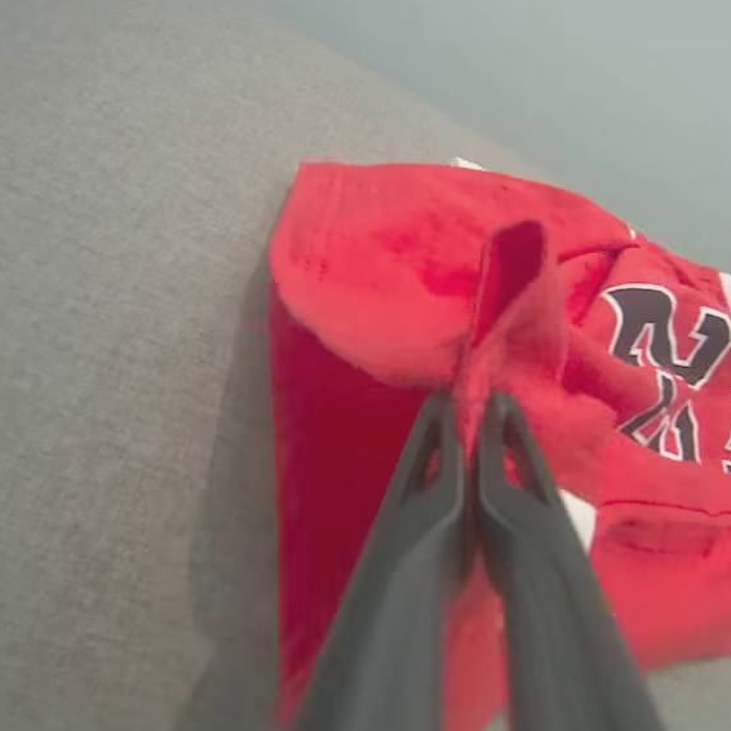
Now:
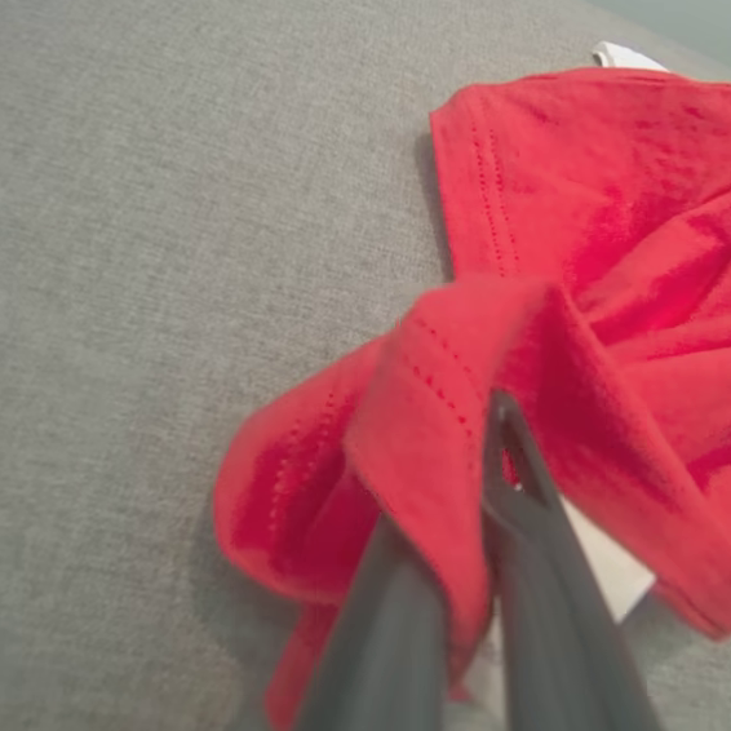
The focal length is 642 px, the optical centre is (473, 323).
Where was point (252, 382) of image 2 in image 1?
[37, 365]
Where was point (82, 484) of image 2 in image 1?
out of view
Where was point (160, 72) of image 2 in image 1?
[35, 120]
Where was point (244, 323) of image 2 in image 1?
[45, 319]
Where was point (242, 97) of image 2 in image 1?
[102, 149]
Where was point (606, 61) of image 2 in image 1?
[457, 171]
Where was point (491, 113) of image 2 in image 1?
[314, 188]
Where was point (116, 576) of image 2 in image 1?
out of view
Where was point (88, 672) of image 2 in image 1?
out of view
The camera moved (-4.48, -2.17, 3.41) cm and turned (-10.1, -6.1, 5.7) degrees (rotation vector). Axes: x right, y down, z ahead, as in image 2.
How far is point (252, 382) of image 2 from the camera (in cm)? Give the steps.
Match in image 1: (37, 365)
Lens distortion: small
With the camera's turn undone = (37, 365) rotated by (10.1, 6.1, -5.7) degrees = (131, 290)
Disparity in x = 131 − 252 = -121 px
Pixels from centre = 131 − 473 = -342 px
Depth = (focal length × move right − pixels from centre × move ahead) ÷ disparity = (642 × (-4.48) − (-342) × 3.41) ÷ (-121) = (-2876.16 − (-1166.22)) ÷ (-121) = -1709.94 ÷ (-121) = 14.1 cm
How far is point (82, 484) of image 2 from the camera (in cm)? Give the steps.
Match in image 1: out of view, so can't triangulate
Depth by eye ≈ 11.6 cm
